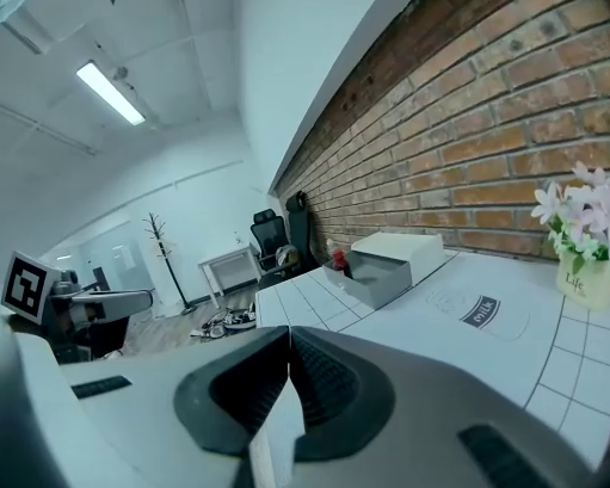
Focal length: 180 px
Say how far the box at (392, 264) is from pixel (328, 75). In centimetres, please. Roughly is fine.
Answer:
67 cm
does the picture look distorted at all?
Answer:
yeah, it has a strong wide-angle fisheye look that bends straight lines.
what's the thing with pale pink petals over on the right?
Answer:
a bunch of flowers in a pot
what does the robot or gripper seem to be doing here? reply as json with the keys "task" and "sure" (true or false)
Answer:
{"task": "handling objects at a table, exact goal unclear", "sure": false}
